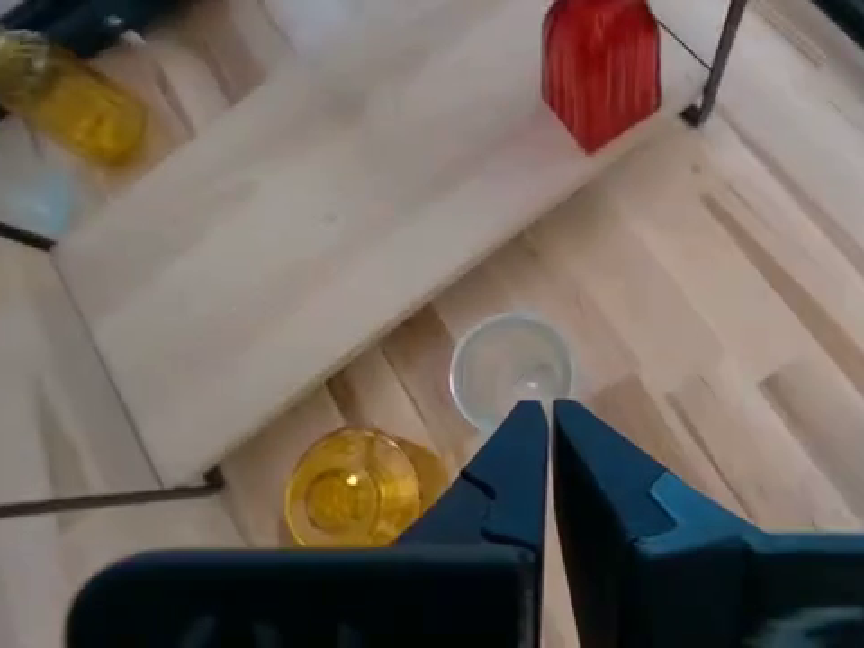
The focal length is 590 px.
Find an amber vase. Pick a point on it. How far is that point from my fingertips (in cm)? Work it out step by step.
Where the fingertips would meet: pixel (548, 425), depth: about 10.9 cm
Amber vase: pixel (348, 486), depth: about 27.7 cm
Ahead = object depth - fingertip depth = 27.7 - 10.9 = 16.8 cm
Right of the fingertips: about -7.8 cm
Down from the fingertips: about 5.8 cm
Distance = sqrt(ahead^2 + right^2 + down^2) = sqrt(16.8^2 + (-7.8)^2 + 5.8^2) = 19.4 cm
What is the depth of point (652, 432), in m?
0.34
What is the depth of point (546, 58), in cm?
31.3
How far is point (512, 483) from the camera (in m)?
0.07
